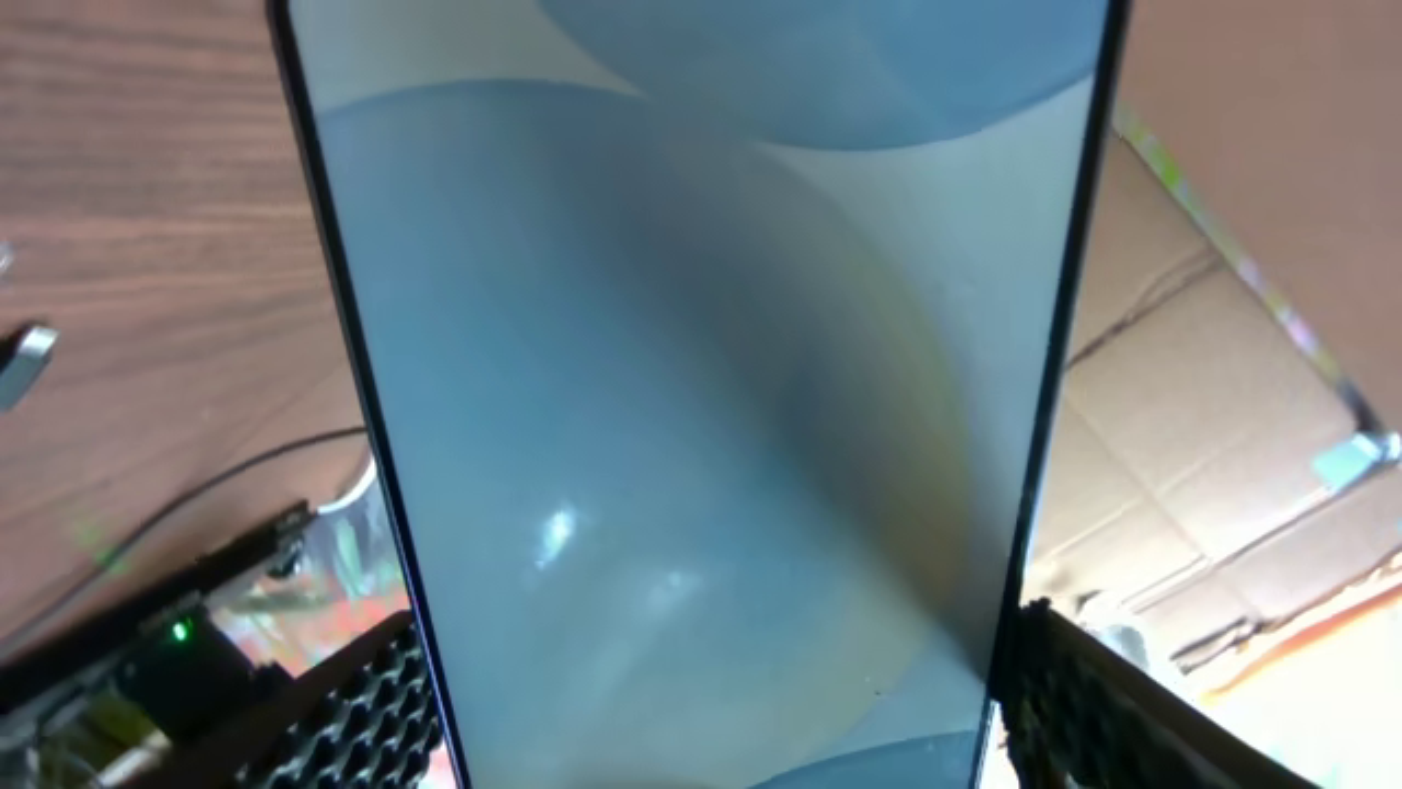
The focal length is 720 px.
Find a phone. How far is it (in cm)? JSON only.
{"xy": [704, 218], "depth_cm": 6.7}
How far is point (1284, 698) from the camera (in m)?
0.882
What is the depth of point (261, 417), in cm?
39.3
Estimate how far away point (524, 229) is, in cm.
6.7
